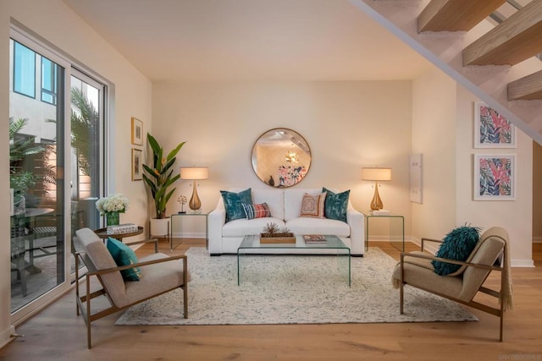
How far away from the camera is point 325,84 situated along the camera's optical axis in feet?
17.5

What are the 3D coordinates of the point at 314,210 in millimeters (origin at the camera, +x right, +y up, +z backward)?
(652, -456, -4707)

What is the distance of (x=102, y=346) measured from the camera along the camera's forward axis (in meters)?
2.12

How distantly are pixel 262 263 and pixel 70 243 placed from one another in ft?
6.90

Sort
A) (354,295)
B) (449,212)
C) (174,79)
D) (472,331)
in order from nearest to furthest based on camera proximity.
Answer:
(472,331) < (354,295) < (449,212) < (174,79)

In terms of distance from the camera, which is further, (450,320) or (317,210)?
(317,210)

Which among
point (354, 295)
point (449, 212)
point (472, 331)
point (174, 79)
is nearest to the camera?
point (472, 331)

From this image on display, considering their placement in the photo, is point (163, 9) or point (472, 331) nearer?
point (472, 331)

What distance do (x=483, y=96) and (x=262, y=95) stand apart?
12.8 feet

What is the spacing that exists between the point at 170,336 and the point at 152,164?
367 centimetres

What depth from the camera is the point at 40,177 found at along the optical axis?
9.13 feet

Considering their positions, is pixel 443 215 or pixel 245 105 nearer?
pixel 443 215

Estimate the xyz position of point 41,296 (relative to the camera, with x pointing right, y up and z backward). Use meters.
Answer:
(-1.99, -1.01, -2.74)

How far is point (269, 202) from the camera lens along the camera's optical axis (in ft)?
16.3

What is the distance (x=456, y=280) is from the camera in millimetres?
2381

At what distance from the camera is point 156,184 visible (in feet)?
17.5

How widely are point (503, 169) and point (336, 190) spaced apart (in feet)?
7.16

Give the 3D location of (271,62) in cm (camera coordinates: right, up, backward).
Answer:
(1, 167, -445)

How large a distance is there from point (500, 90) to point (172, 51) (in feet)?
11.9

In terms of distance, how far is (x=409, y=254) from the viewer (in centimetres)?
256

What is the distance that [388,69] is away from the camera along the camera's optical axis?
474 cm

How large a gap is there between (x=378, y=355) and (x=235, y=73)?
4.23 meters

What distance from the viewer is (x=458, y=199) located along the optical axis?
12.9 ft
